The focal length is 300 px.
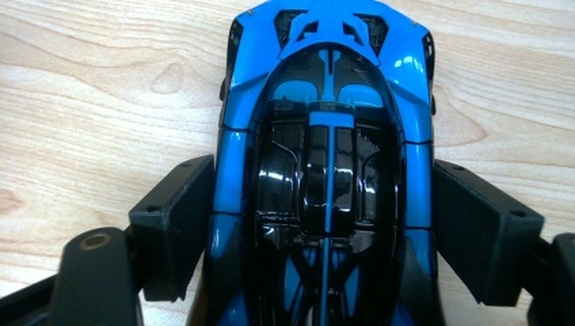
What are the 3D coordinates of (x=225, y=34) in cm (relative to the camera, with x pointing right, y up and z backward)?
(-2.6, 5.4, -12.3)

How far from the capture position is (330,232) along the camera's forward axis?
0.234ft

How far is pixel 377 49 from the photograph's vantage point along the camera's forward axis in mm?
83

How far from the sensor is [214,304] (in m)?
0.066

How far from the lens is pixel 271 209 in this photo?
0.074m

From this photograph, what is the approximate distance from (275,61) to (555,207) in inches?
4.36

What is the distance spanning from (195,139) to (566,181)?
13.7 centimetres

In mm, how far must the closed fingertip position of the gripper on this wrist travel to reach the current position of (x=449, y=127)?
57

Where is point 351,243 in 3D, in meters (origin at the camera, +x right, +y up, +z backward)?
(0.016, -0.020, -0.071)

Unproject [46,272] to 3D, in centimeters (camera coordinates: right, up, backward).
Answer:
(-8.2, -3.7, -10.0)

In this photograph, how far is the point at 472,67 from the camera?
0.119 metres

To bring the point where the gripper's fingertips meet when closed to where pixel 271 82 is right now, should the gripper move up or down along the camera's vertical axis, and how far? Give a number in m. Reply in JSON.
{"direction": "up", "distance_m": 0.029}

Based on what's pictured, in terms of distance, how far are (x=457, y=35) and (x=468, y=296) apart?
10.1cm

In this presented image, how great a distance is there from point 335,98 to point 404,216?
0.035 meters

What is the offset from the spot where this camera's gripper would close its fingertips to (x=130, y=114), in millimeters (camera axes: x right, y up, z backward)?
(-70, 25, -2)

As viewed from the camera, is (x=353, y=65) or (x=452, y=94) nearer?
(x=353, y=65)

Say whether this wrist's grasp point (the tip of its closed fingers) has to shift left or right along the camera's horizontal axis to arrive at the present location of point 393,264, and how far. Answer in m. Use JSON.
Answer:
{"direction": "right", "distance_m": 0.017}

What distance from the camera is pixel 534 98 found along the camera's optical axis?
11.5 cm

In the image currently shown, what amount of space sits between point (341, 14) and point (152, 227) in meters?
0.077

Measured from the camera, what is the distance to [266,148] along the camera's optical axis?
78 mm

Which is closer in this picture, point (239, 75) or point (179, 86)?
point (239, 75)

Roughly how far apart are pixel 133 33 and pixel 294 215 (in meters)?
0.107

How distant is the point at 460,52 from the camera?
0.120 metres

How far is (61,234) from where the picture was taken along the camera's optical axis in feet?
0.338

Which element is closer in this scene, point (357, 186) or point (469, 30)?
point (357, 186)
